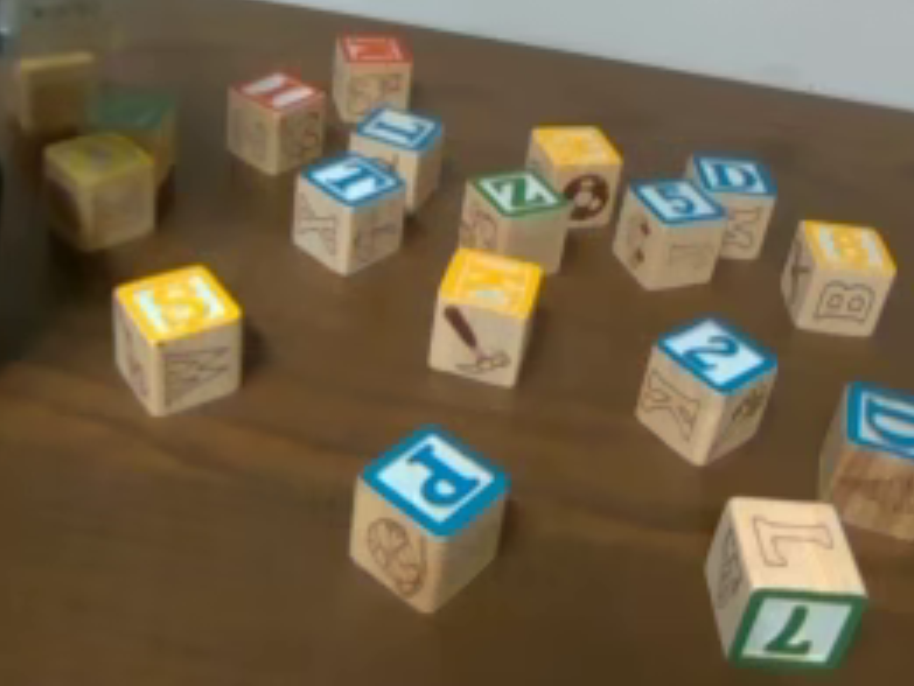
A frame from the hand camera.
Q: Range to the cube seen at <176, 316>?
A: Around 34.0 cm.
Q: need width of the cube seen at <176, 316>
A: Around 3.7 cm.
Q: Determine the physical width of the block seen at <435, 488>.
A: Around 4.3 cm.
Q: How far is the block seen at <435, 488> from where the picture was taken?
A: Around 29.5 cm.
